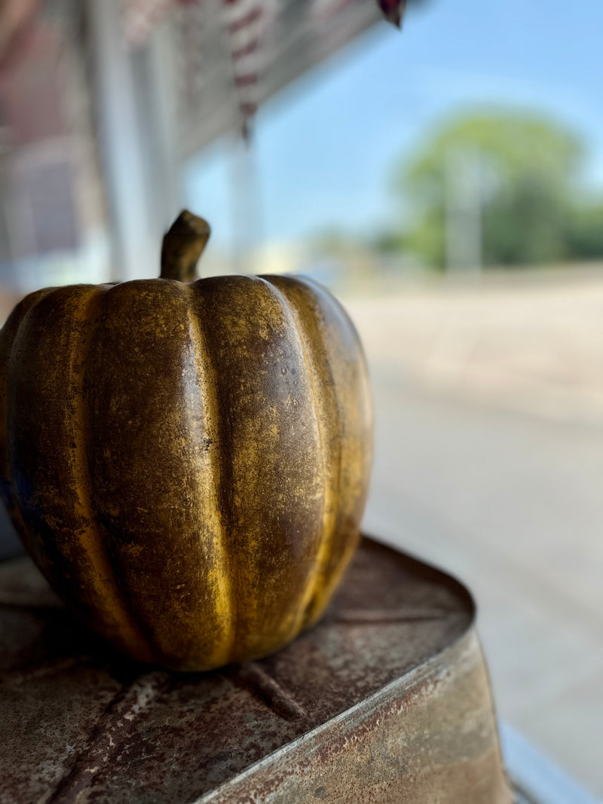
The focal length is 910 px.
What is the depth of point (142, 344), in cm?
43.1
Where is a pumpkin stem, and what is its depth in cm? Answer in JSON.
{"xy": [183, 247], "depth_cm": 49.7}
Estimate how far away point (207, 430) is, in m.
0.44
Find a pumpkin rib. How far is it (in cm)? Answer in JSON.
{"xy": [264, 457], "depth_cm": 44.1}
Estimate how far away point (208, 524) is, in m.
0.45
